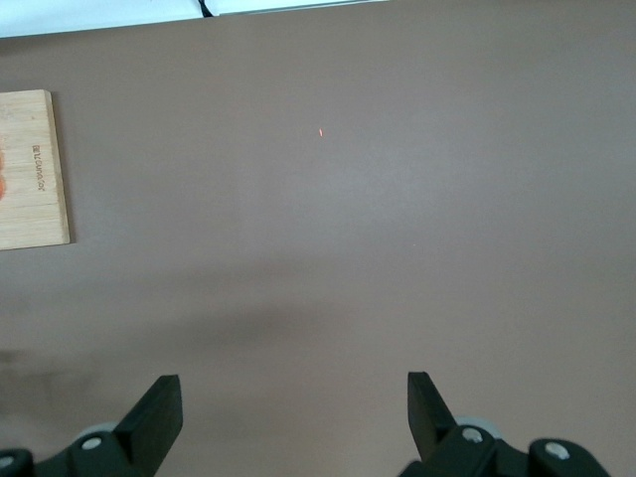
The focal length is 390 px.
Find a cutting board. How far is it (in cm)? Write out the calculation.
Position in the image: (34, 221)
Opposite edges: (21, 91), (35, 245)
Span in pixels = √((35 − 21)² + (245 − 91)²) = 155 px
Real span ≈ 23.6 cm
Depth = focal length × real span ÷ span in pixels = 390 × 23.6 ÷ 155 = 59.4 cm
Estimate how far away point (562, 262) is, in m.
0.609
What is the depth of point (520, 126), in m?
0.597
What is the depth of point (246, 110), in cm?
59.5
